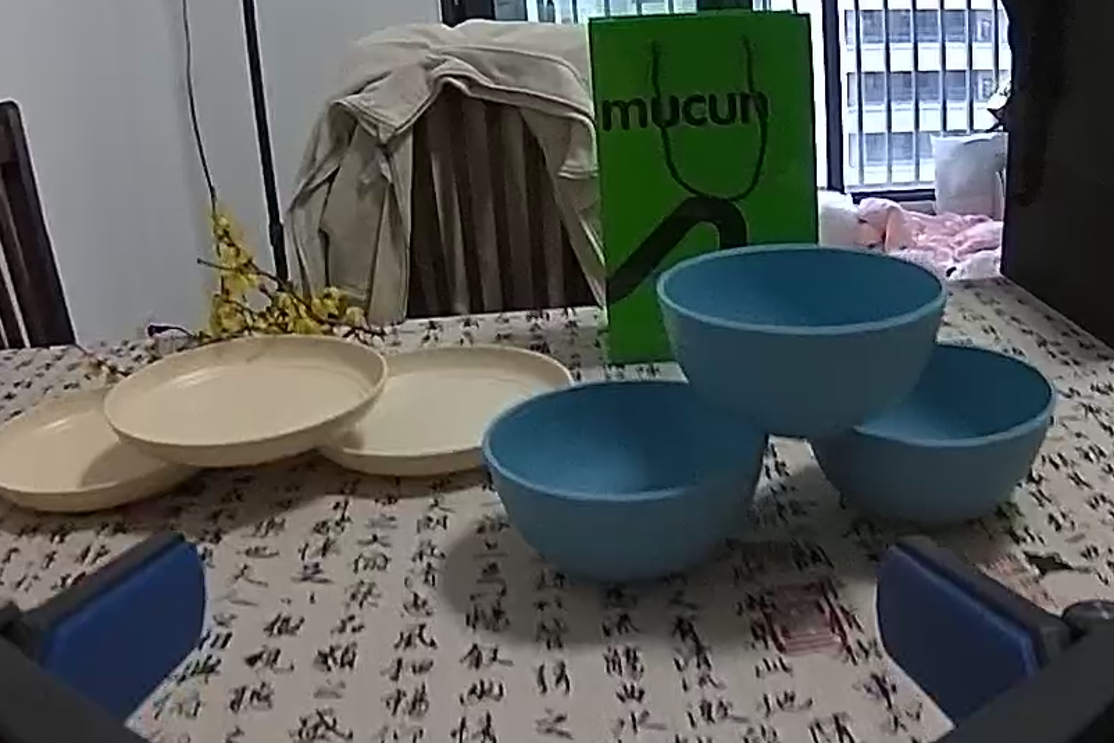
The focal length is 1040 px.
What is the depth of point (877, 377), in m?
0.49
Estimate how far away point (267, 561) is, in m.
0.59
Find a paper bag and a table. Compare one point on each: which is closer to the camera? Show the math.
Paper bag: at (703, 160), depth ~ 80.8 cm
Table: at (488, 688), depth ~ 47.0 cm
Depths: 47.0 < 80.8
Answer: table
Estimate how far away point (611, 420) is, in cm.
62.2
